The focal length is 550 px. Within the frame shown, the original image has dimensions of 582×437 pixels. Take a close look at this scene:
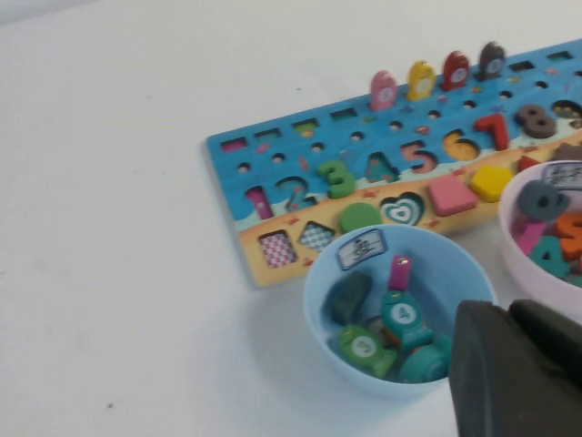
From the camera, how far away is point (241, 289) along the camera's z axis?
405 millimetres

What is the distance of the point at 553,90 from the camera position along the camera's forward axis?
51.2 centimetres

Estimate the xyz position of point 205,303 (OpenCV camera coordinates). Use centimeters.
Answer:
(-5.8, 5.6, 39.8)

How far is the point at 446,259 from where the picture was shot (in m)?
0.366

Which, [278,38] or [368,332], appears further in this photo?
[278,38]

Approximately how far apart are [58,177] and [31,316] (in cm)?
13.8

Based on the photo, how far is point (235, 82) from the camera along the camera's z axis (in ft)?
1.823

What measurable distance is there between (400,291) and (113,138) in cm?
30.0

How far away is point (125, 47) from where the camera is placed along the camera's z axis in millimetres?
601

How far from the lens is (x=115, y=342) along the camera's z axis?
0.379 metres

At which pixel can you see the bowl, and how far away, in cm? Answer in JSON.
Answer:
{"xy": [315, 284], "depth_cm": 36.6}

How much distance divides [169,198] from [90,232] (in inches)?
2.67

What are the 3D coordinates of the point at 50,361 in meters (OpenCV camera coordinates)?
(-0.156, 0.091, 0.370)

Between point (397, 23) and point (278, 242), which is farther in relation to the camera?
point (397, 23)

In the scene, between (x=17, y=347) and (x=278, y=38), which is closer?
(x=17, y=347)

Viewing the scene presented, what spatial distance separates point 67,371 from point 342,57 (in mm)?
398

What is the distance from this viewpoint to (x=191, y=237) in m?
0.437

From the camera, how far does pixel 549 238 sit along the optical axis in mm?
397
